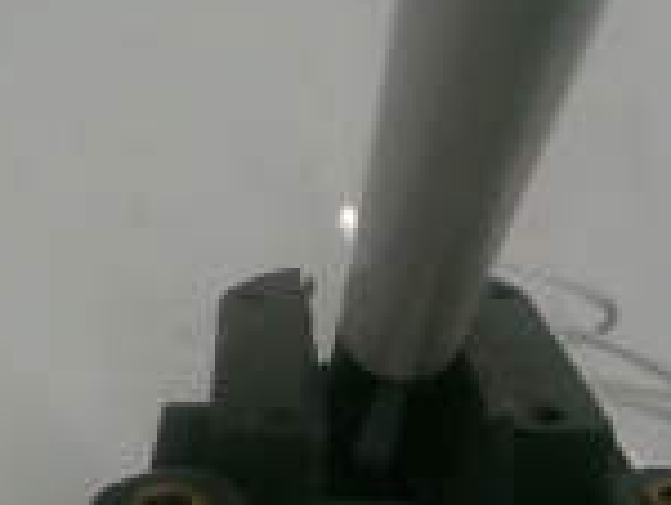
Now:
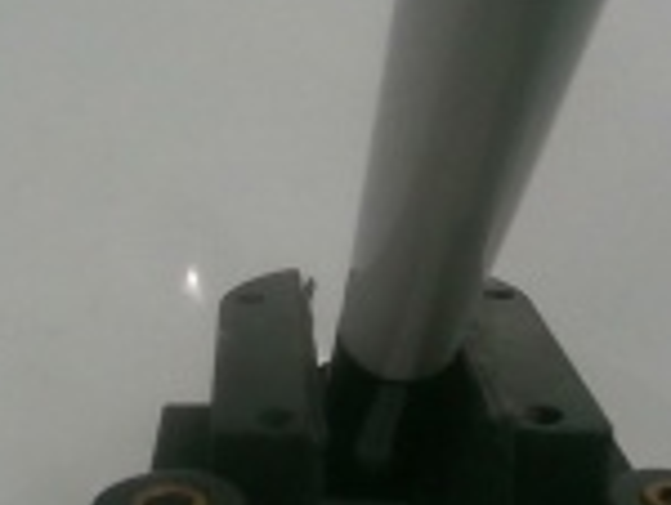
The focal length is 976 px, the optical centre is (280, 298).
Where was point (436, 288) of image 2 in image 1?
on the gripper
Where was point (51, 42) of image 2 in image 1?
out of view
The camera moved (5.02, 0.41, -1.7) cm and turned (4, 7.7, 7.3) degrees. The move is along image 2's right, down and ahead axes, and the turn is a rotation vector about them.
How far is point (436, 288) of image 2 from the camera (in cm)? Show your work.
Same point in image 1: it moves with the camera, so can't triangulate
Depth by eye ≈ 7.9 cm
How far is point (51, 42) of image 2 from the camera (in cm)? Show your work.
Same point in image 1: out of view, so can't triangulate
Depth by eye ≈ 16.1 cm
